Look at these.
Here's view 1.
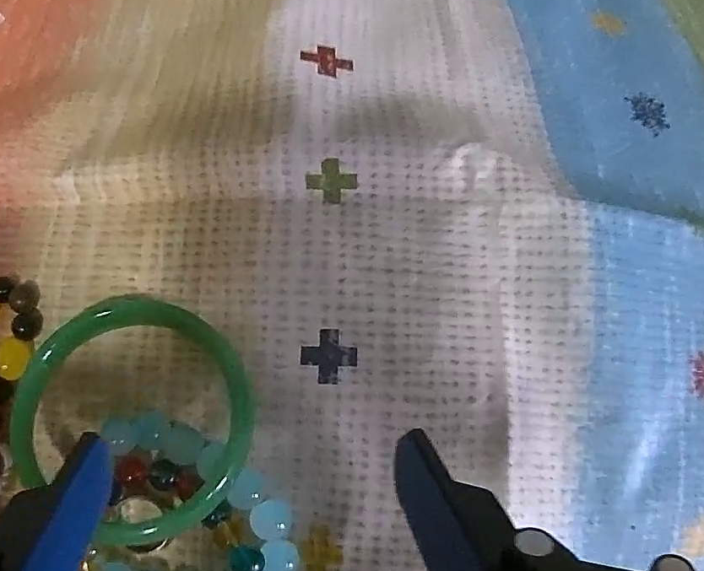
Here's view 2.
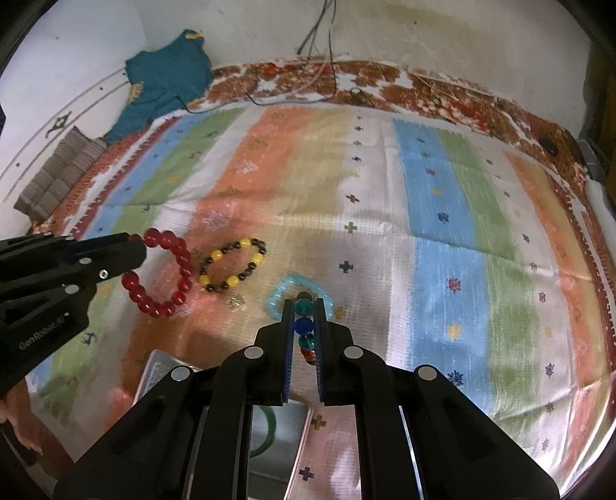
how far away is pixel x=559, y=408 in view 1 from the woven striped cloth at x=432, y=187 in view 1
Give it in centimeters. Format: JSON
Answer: {"estimate_cm": 7.9}
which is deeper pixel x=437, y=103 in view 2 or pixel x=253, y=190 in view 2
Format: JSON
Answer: {"estimate": "pixel x=437, y=103 in view 2"}
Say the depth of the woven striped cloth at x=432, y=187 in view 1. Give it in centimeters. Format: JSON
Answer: {"estimate_cm": 16.4}
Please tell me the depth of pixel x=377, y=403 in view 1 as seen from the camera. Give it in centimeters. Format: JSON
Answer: {"estimate_cm": 14.6}
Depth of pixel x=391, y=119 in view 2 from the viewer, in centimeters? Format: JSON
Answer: {"estimate_cm": 49.4}
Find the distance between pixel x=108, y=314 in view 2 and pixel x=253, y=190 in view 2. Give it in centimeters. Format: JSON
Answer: {"estimate_cm": 29.1}
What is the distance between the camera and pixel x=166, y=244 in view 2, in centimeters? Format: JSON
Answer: {"estimate_cm": 14.6}
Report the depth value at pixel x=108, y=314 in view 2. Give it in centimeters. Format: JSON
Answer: {"estimate_cm": 23.3}
